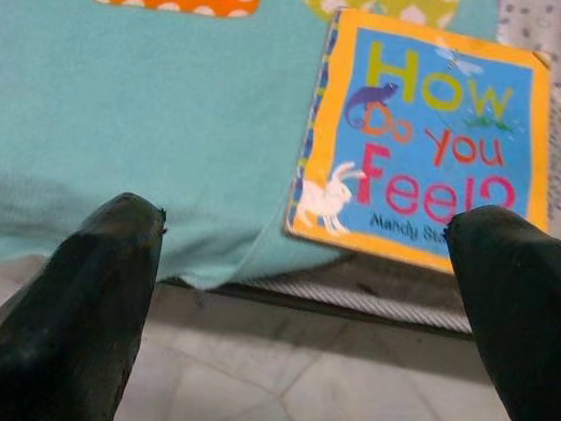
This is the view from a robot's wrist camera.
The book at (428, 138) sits 26.5 cm from the camera.
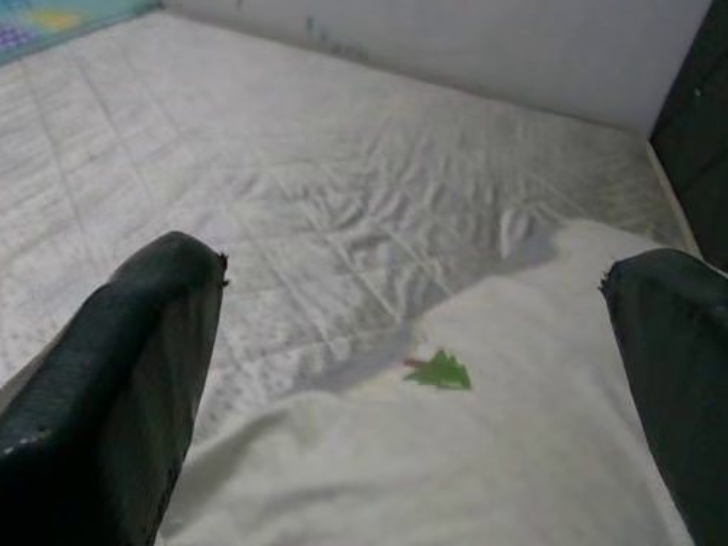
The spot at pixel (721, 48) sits 104.1 cm from the camera.
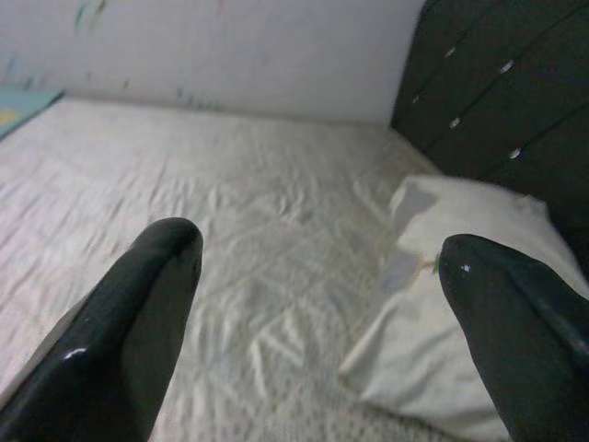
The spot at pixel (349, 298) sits 64.3 cm from the camera.
